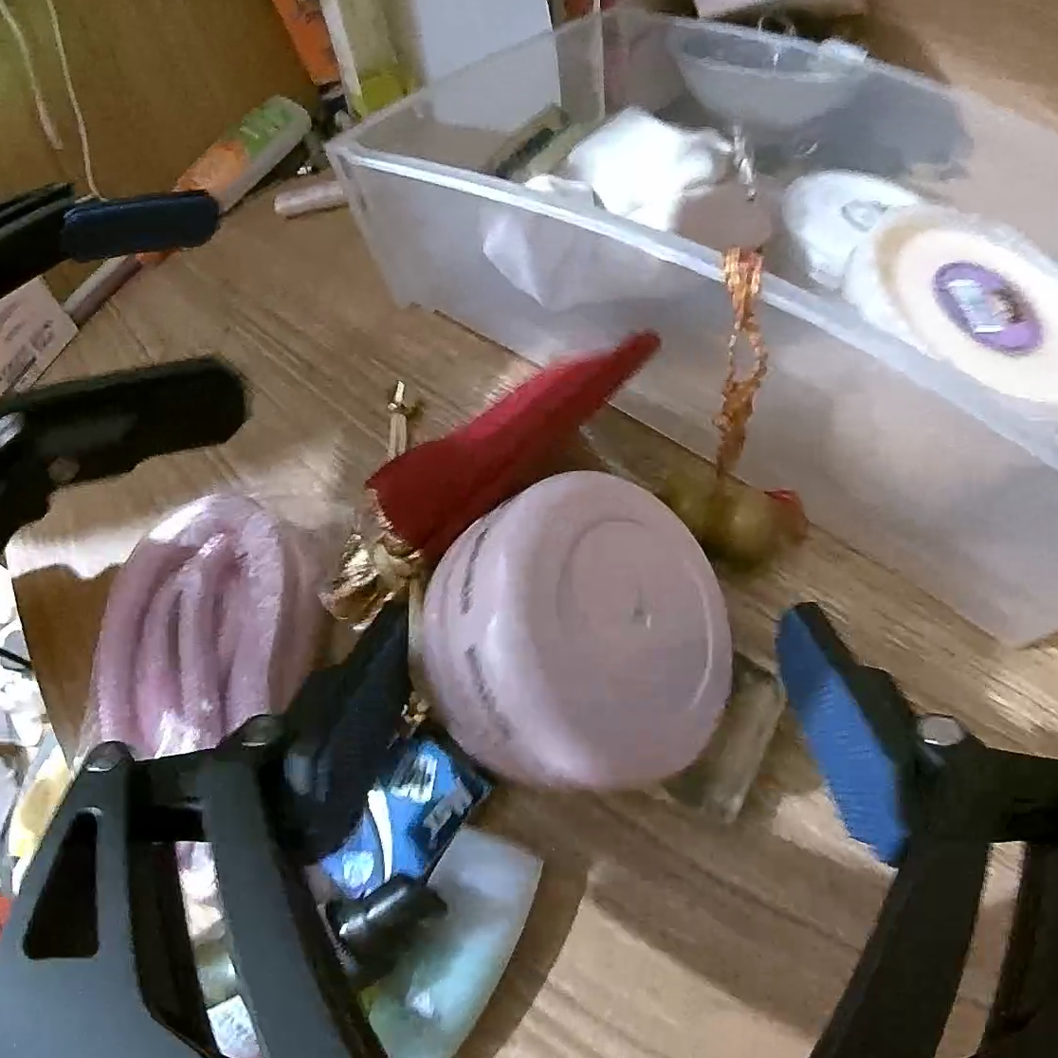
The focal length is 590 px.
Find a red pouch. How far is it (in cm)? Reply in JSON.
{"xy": [512, 442], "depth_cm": 11.4}
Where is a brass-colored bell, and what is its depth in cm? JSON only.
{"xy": [730, 527], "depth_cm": 14.1}
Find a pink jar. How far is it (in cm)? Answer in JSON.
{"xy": [578, 631], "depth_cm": 9.1}
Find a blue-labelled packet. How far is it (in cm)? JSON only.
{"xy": [408, 811], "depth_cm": 11.4}
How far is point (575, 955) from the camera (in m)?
0.099
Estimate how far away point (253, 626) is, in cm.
12.9
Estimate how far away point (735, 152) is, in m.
0.162
